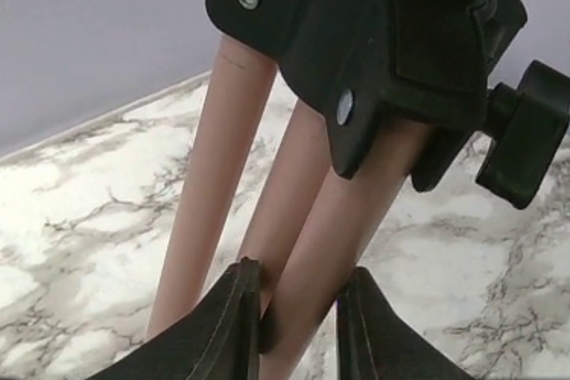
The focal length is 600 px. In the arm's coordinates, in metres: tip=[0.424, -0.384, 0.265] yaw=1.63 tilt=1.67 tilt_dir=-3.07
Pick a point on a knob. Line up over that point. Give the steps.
Knob: pixel (531, 137)
Going straight down, the gripper lands at: (301, 280)
Gap right in the image ≈ 0.048 m
Gap up in the image ≈ 0.017 m
Image right, in the arm's axes = (cos(yaw), sin(yaw)) = (cos(1.63), sin(1.63)) = (-0.059, 0.998)
Image up, in the arm's axes = (-sin(yaw), cos(yaw)) = (-0.998, -0.059)
Move = gap right * image right + gap up * image up = 0.048 * (-0.059, 0.998) + 0.017 * (-0.998, -0.059) = (-0.020, 0.047) m
Target = tip + move = (0.424, -0.384) + (-0.020, 0.047) = (0.404, -0.337) m
Distance to move = sqrt((-0.020)^2 + 0.047^2) = 0.051 m
Lined up before moving (within 0.02 m)? 0.051 >= 0.02, so no
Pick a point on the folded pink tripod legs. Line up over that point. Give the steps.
Folded pink tripod legs: pixel (310, 228)
Going straight down, the gripper lands at: (301, 280)
Gap right in the image ≈ -0.001 m
Gap up in the image ≈ -0.005 m, after correcting for the viewing angle (in raw pixels, the point is above the landing spot)
Image right, in the arm's axes = (cos(yaw), sin(yaw)) = (cos(1.63), sin(1.63)) = (-0.059, 0.998)
Image up, in the arm's axes = (-sin(yaw), cos(yaw)) = (-0.998, -0.059)
Move = gap right * image right + gap up * image up = -0.001 * (-0.059, 0.998) + (-0.005) * (-0.998, -0.059) = (0.005, -0.001) m
Target = tip + move = (0.424, -0.384) + (0.005, -0.001) = (0.429, -0.385) m
Distance to move = sqrt(0.005^2 + (-0.001)^2) = 0.005 m
Lined up before moving (within 0.02 m)? 0.005 < 0.02, so yes
